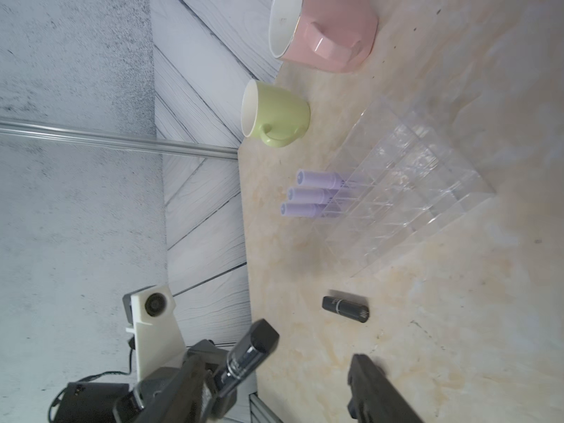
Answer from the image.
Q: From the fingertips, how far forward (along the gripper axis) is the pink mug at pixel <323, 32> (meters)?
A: 0.230 m
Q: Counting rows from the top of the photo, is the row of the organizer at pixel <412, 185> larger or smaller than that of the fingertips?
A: smaller
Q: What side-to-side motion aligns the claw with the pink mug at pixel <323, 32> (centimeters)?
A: right by 4.4 cm
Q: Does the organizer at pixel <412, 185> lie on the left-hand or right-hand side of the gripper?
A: right
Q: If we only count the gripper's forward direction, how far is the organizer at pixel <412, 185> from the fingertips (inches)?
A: 6.7 in
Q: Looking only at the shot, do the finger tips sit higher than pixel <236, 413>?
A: yes
